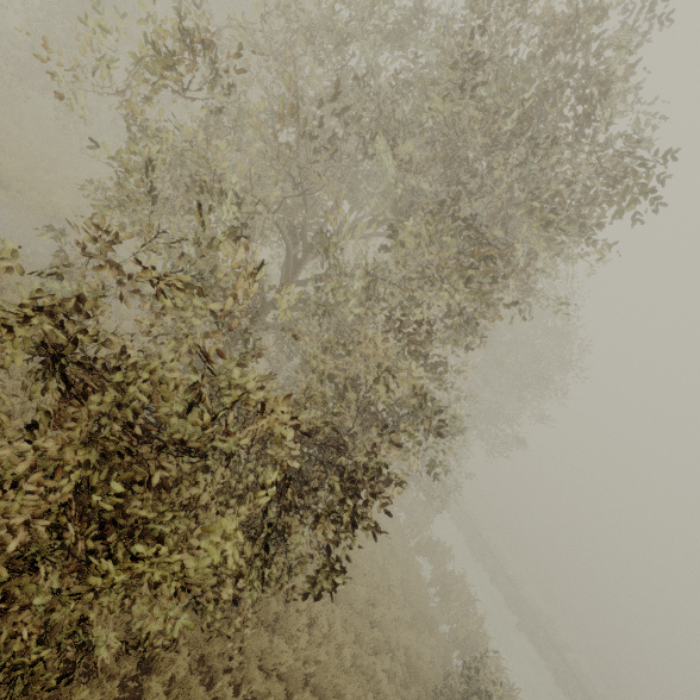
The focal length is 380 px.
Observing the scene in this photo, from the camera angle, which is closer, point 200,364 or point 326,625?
point 200,364

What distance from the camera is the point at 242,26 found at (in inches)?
267

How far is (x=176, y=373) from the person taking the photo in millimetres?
3459

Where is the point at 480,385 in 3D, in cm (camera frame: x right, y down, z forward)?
(784, 207, 2271)

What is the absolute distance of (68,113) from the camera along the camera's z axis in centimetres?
1544

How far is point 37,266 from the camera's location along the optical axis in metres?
11.1

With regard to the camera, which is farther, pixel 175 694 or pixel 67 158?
pixel 67 158

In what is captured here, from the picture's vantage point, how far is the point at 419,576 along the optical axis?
763 inches

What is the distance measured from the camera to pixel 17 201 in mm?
12243

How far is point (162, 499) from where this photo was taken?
3404 millimetres

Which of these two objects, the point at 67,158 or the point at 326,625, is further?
the point at 67,158

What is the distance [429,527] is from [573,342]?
1352cm

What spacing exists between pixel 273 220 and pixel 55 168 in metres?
13.1

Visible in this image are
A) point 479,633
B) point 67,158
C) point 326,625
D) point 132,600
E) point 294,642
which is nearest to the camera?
point 132,600

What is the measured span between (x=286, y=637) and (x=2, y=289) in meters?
10.9

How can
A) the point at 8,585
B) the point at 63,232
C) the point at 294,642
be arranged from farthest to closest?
the point at 294,642
the point at 63,232
the point at 8,585

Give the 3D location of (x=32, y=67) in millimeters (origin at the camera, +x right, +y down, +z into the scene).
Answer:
(-12186, -10899, 14753)

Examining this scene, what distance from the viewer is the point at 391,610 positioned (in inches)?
558

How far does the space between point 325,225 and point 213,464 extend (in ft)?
20.5
